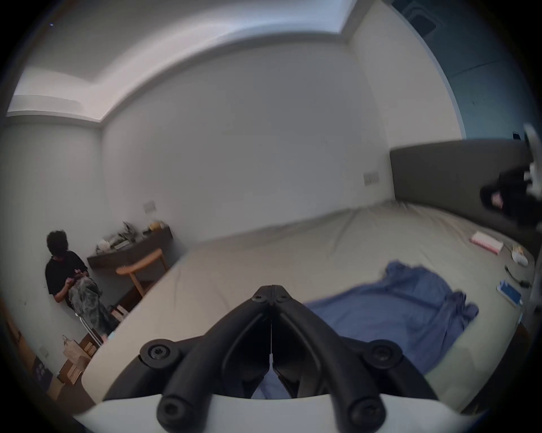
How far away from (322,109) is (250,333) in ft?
5.054

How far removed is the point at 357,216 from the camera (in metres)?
1.130

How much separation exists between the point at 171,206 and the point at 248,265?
1.062 m

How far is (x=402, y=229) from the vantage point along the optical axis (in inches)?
29.06

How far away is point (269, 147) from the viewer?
1.241 metres

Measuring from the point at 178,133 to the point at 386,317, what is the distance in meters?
1.824

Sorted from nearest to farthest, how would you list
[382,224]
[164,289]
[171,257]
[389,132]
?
[164,289] → [382,224] → [389,132] → [171,257]

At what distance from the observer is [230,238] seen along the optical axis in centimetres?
133.6

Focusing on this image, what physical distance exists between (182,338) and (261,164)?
124.9cm

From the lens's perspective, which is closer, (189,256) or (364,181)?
(189,256)

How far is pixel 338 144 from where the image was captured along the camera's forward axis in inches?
48.02

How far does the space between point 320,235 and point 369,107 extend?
4.401ft

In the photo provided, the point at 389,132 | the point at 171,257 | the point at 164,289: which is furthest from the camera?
the point at 171,257

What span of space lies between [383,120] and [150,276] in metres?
2.613

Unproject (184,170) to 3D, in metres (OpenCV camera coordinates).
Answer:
(-0.787, -0.422, 1.283)

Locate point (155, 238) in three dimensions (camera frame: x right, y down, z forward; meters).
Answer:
(-1.027, 0.194, 1.173)

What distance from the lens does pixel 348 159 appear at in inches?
49.10

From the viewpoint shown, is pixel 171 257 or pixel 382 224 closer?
pixel 382 224

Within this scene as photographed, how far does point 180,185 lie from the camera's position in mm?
1313

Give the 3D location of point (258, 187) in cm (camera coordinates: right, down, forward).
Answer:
(-10.4, -24.4, 131.9)

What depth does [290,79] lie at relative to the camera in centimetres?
108.7

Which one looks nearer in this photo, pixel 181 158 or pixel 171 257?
pixel 181 158

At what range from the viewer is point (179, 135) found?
47.47 inches
